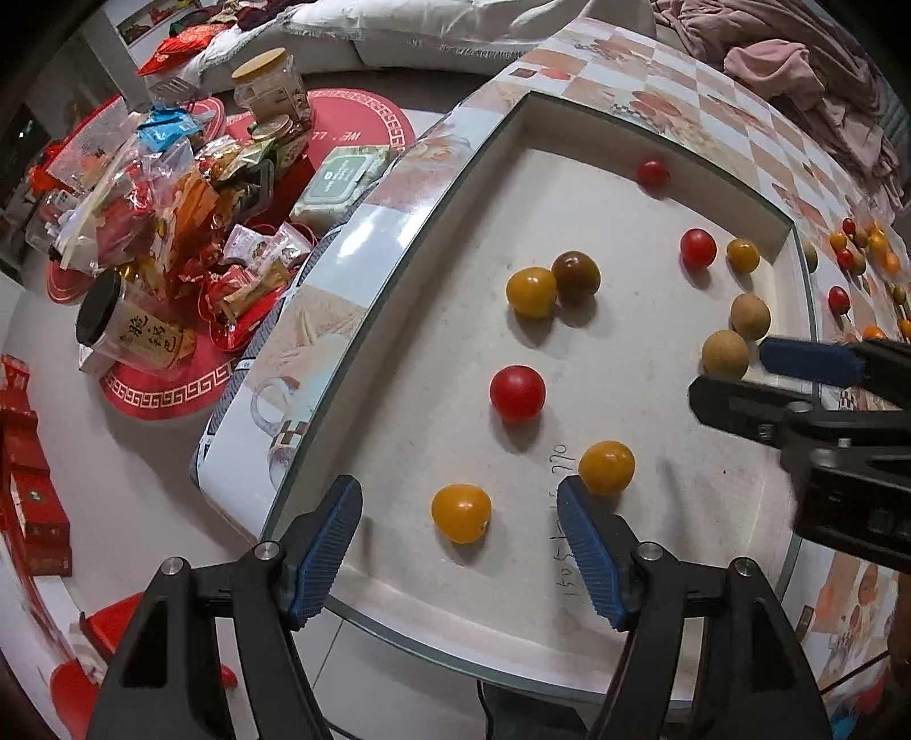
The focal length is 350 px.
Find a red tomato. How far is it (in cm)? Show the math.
Position in the image: (517, 389)
Opposite edges: (517, 365), (517, 422)
Span in the image = 422 - 365 = 57 px
Actual span ≈ 2.1 cm
Distance = focal length · actual span / span in the image = 350 · 2.1 / 57 = 12.9 cm
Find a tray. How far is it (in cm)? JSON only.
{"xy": [403, 417], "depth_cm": 14.5}
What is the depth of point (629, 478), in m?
0.12
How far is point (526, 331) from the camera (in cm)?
15.2
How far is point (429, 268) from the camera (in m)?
0.16
